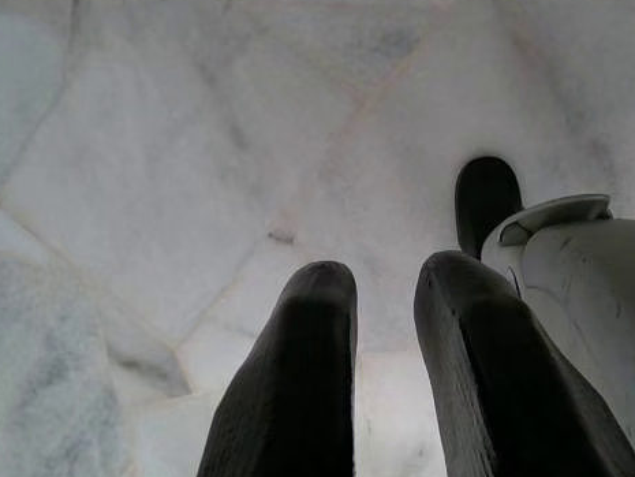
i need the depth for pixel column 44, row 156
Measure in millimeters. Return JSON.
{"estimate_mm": 699}
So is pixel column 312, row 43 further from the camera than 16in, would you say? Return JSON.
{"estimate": true}
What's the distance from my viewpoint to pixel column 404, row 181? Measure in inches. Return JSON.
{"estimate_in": 24.2}
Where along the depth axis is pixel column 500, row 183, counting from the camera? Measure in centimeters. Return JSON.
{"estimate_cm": 58.1}
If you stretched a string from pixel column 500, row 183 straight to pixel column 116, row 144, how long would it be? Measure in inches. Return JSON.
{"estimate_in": 17.7}
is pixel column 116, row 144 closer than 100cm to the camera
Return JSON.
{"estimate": true}
